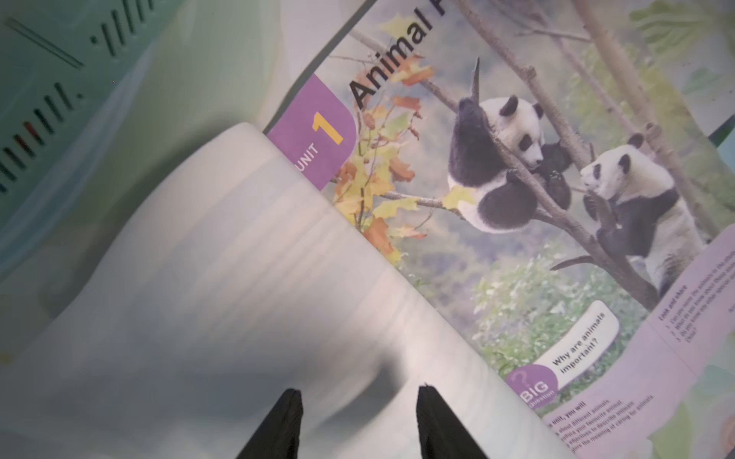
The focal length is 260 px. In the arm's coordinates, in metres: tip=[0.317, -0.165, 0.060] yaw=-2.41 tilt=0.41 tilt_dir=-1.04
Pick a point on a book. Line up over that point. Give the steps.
Book: pixel (494, 129)
Going straight down, the gripper lands at: (360, 356)
Gap right in the picture: about 0.067 m
Gap up in the picture: about 0.096 m
Picture right, in the arm's axes = (cos(yaw), sin(yaw)) = (cos(-2.41), sin(-2.41)) = (-0.744, -0.668)
Picture up, in the arm's axes = (-sin(yaw), cos(yaw)) = (0.668, -0.744)
Move = gap right * picture right + gap up * picture up = 0.067 * (-0.744, -0.668) + 0.096 * (0.668, -0.744) = (0.014, -0.116) m
New position = tip + move = (0.317, -0.165) + (0.014, -0.116) = (0.331, -0.281) m
Length of the move = sqrt(0.014^2 + (-0.116)^2) = 0.117 m
Lined up before the move (within 0.02 m)? 0.117 >= 0.02, so no
